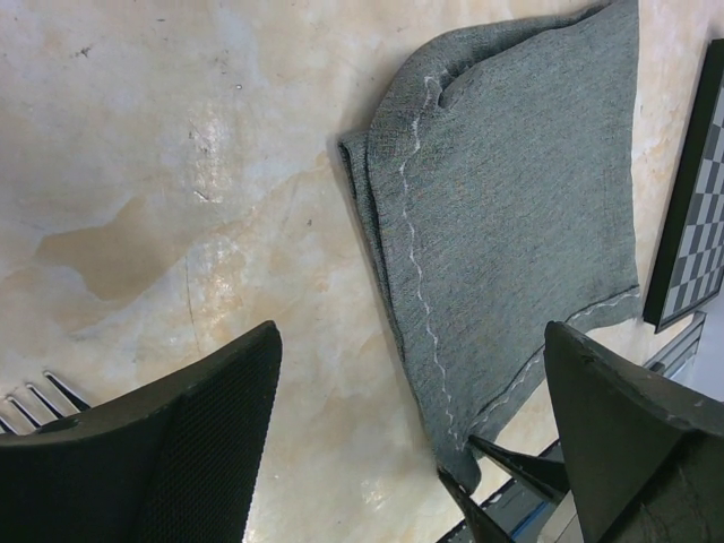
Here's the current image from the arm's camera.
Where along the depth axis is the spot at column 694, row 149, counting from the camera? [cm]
approximately 46.9 centimetres
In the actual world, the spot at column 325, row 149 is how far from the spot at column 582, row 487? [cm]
approximately 14.7 centimetres
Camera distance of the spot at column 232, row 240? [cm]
approximately 18.2 centimetres
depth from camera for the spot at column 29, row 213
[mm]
approximately 141 millimetres
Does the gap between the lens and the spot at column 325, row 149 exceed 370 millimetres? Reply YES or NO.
NO
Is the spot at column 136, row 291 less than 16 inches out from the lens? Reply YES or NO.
YES
